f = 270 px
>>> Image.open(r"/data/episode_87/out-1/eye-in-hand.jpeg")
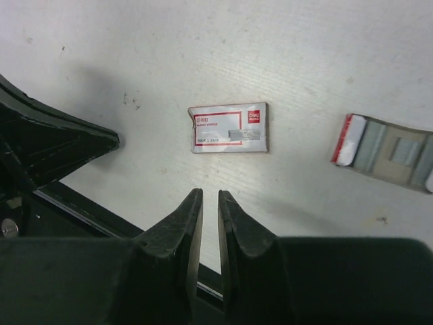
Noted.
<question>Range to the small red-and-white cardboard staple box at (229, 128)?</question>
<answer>222 millimeters</answer>
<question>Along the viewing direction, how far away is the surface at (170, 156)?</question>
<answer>250 millimeters</answer>
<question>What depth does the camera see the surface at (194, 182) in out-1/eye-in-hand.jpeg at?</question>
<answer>244 millimeters</answer>
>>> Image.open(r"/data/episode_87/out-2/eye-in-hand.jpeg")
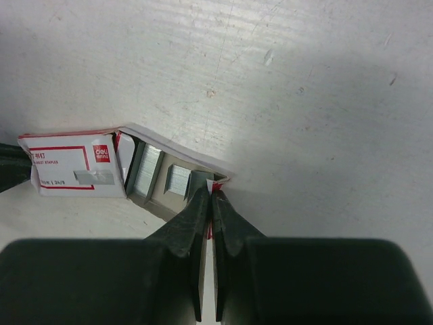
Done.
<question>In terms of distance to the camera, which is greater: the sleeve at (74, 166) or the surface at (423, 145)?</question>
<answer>the sleeve at (74, 166)</answer>
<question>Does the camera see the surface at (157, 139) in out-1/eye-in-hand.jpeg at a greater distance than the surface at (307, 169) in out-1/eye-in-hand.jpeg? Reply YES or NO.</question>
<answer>YES</answer>
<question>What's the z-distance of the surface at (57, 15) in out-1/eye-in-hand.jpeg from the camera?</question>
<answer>282 millimeters</answer>
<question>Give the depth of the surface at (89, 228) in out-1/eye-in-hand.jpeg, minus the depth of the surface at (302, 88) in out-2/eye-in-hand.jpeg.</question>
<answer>173 millimeters</answer>
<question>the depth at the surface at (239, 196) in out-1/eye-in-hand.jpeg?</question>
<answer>230 millimeters</answer>
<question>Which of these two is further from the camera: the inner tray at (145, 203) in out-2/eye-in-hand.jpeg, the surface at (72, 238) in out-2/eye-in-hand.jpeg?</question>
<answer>the surface at (72, 238) in out-2/eye-in-hand.jpeg</answer>
